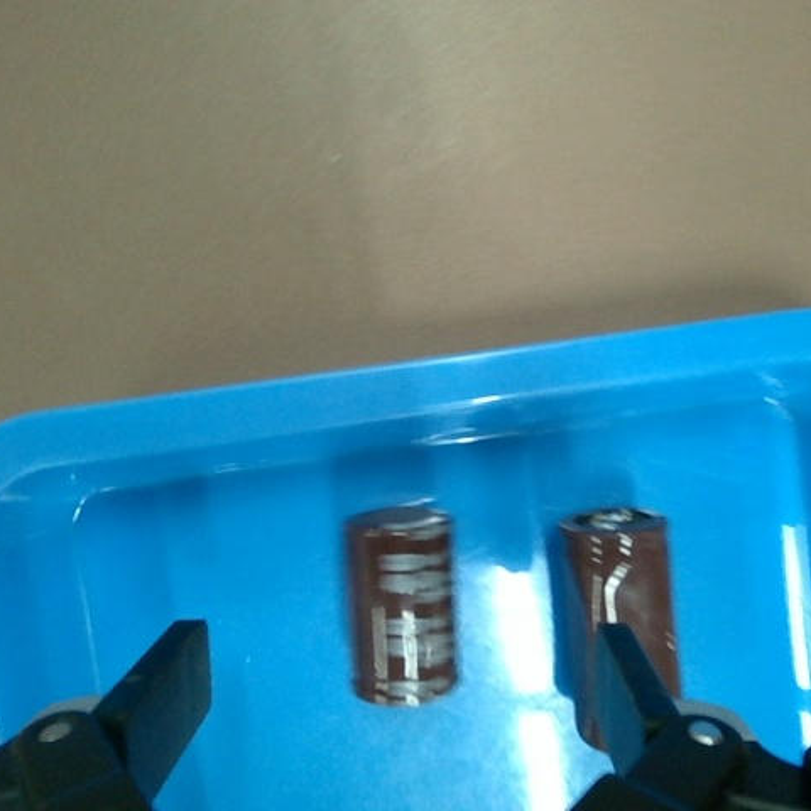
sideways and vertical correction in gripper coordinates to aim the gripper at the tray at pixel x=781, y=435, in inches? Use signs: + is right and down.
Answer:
[4.4, -2.1]
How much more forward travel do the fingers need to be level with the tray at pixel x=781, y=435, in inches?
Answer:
1.5
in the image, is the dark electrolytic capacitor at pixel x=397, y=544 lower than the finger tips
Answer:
no
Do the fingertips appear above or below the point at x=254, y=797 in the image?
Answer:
above
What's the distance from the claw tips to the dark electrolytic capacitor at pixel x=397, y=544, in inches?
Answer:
1.1
